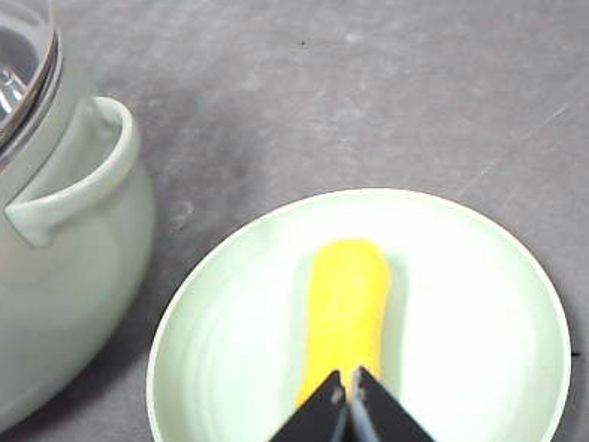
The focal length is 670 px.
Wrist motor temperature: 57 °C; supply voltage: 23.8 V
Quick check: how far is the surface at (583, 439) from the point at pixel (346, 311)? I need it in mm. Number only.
120
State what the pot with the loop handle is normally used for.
It is normally used for cooking food.
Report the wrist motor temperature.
The wrist motor temperature is 57 °C.
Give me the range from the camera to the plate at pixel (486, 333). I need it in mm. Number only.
325
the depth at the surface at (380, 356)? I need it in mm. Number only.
313
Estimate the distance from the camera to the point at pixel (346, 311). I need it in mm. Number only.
312
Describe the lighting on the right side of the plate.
Very bright, washed out
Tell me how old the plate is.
Can't tell from the photo
